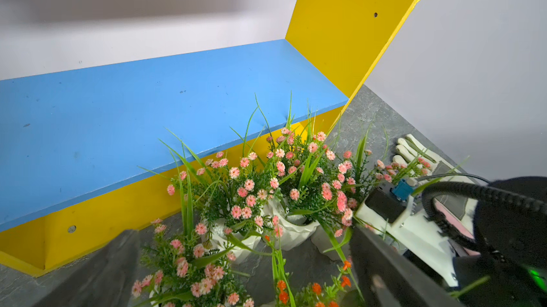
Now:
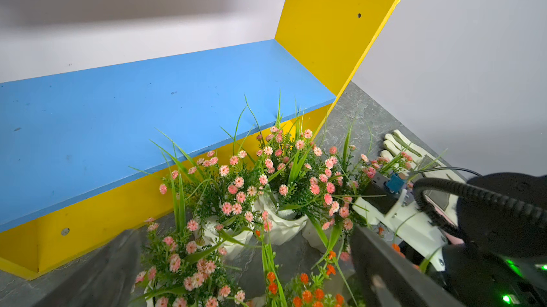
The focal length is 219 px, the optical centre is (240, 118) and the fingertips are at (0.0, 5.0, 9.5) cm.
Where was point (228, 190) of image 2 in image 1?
[238, 193]
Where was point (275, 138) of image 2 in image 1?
[287, 139]
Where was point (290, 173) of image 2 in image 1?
[301, 177]
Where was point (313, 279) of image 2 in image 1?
[326, 291]
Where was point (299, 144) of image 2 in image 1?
[312, 147]
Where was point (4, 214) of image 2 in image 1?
[11, 210]
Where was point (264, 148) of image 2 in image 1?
[275, 150]
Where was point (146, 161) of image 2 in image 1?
[154, 160]
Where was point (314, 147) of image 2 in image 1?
[327, 150]
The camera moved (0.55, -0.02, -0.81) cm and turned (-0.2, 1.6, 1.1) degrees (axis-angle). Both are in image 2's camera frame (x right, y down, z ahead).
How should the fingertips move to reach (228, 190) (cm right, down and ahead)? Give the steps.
Match in image 1: (238, 193)
Lens distortion: small
With the camera's turn undone = (238, 193) rotated by (0.2, -1.6, -1.1) degrees = (233, 192)
Disparity in x = 233 − 228 = 5 px, too small to triangulate
Depth by eye ≈ 24.2 cm
Right of the camera ≈ -1.3 cm
Down from the camera ≈ 7.5 cm
From the fingertips = (right, down, depth) − fingertips = (-1.3, 7.5, 24.2) − (0.0, 5.0, 9.5) = (-1.3, 2.5, 14.7) cm
Between the fingers? no
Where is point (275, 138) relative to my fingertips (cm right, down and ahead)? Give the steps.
Match in image 1: (287, 139)
Lens distortion: small
With the camera's turn undone = (287, 139) rotated by (0.2, -1.6, -1.1) degrees = (281, 137)
Disparity in x = 281 − 275 = 6 px, too small to triangulate
Depth by eye ≈ 26.4 cm
Right of the camera ≈ 4.3 cm
Down from the camera ≈ 2.2 cm
From the fingertips = (right, down, depth) − fingertips = (4.3, 2.2, 26.4) − (0.0, 5.0, 9.5) = (4.3, -2.8, 16.9) cm
Between the fingers? no
